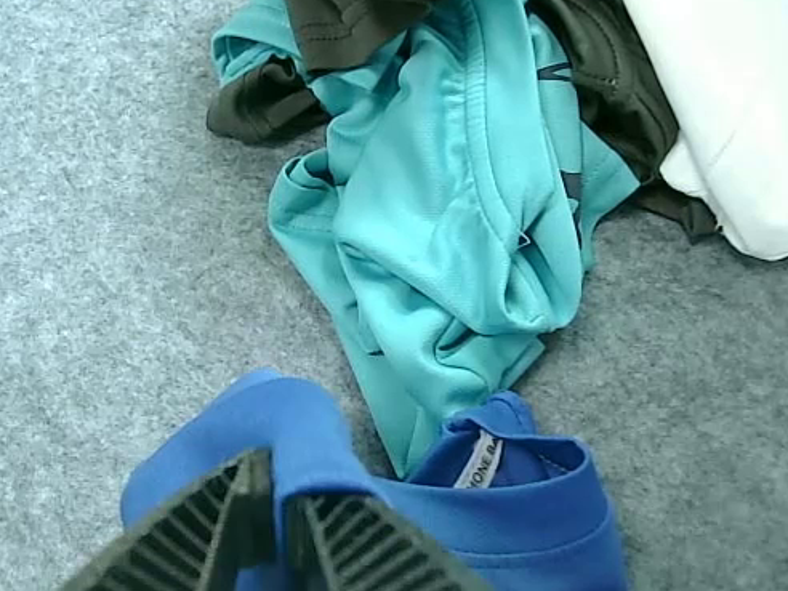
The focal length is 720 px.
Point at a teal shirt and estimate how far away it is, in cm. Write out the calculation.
Position in the image: (446, 210)
Edges: (286, 252), (577, 102)
Size in the image = sqrt((577 - 286)**2 + (252 - 102)**2) = 327 px
Real size ~ 12.6 cm
Depth = focal length * real size / size in the image = 720 * 12.6 / 327 = 27.7 cm
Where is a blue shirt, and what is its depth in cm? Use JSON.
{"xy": [535, 532], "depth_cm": 19.8}
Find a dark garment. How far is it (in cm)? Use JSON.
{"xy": [346, 7], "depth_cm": 26.0}
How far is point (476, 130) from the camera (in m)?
0.27
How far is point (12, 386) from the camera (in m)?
0.28
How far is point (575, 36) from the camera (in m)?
0.27
